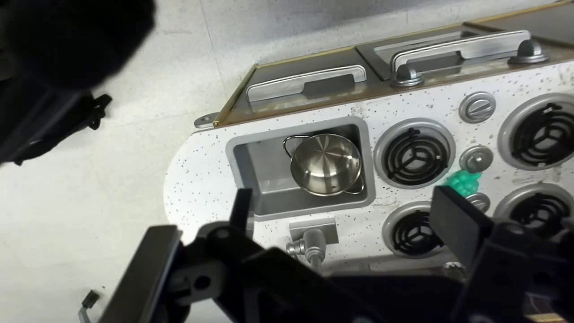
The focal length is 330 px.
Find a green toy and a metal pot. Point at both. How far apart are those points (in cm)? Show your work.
Green toy: pixel (463, 181), depth ≈ 58.5 cm
Metal pot: pixel (325, 157), depth ≈ 63.6 cm
Offset across the image ≈ 24.2 cm
Depth offset = 63.6 - 58.5 = 5.1 cm
Straight-line distance = sqrt(offset across the image^2 + depth offset^2) = sqrt(24.2^2 + 5.1^2) = 24.7 cm
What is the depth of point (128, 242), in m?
1.52
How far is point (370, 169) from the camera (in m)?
0.60
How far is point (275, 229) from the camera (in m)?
0.70
